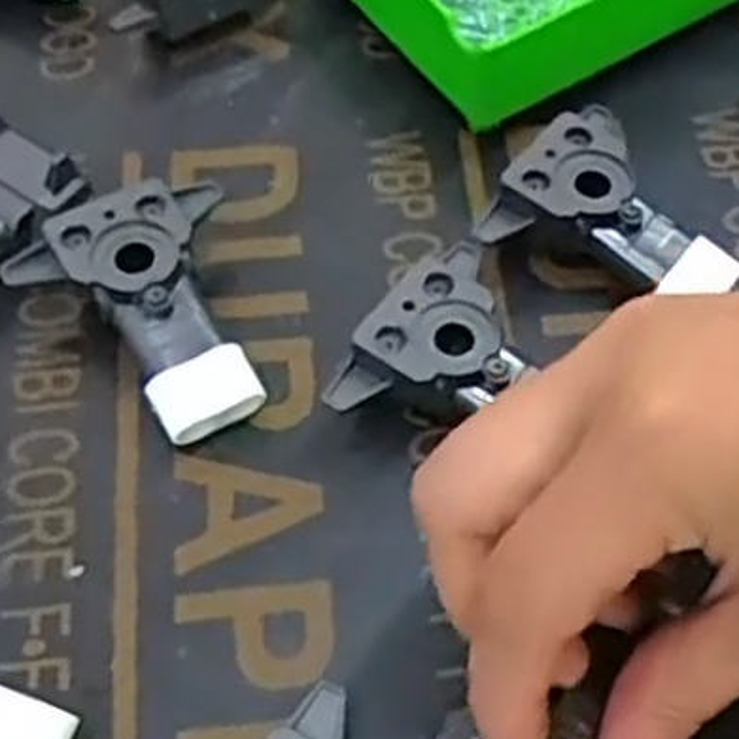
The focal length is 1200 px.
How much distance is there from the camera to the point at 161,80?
1.242 feet

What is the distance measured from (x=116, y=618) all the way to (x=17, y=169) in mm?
127

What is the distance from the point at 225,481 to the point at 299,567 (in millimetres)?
31

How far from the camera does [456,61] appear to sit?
1.108 ft

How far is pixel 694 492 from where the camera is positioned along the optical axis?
0.593 feet

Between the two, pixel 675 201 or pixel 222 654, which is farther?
pixel 675 201

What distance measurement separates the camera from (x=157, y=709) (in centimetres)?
27.0

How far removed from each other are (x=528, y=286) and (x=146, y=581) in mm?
128

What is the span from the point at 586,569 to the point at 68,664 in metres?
0.137

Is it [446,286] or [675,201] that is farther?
[675,201]

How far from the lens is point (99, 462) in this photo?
305 millimetres

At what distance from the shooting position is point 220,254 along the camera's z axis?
34.0 cm

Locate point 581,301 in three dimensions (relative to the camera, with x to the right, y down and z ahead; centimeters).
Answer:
(5.8, -1.9, 32.5)

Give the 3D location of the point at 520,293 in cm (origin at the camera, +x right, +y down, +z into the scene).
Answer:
(4.2, -2.1, 32.7)

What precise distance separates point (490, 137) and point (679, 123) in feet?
0.188

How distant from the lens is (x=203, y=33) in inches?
15.05

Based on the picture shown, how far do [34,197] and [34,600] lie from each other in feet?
0.358

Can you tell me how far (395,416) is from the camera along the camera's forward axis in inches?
12.16

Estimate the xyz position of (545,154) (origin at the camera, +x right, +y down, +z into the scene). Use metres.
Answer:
(0.047, -0.058, 0.321)

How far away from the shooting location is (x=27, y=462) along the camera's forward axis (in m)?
0.307

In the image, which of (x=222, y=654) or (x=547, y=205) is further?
(x=547, y=205)
